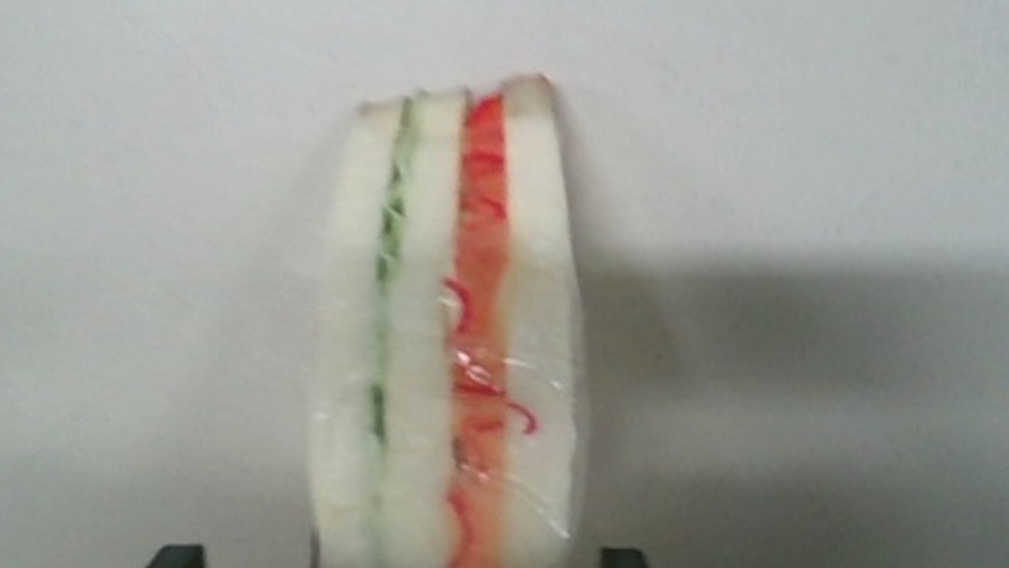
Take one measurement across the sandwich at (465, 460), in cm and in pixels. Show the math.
Actual span ≈ 4.9 cm
Opposite edges: (308, 460), (580, 460)
Apparent span = 580 - 308 = 272 px
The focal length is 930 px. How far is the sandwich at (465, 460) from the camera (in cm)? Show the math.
Distance from the camera = focal length * actual span / apparent span = 930 * 4.9 / 272 = 16.8 cm
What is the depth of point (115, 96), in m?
0.229
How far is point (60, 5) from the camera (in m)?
0.226
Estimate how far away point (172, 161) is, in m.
0.231
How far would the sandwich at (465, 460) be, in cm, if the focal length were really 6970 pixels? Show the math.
Distance from the camera = focal length * actual span / apparent span = 6970 * 4.9 / 272 = 125.6 cm
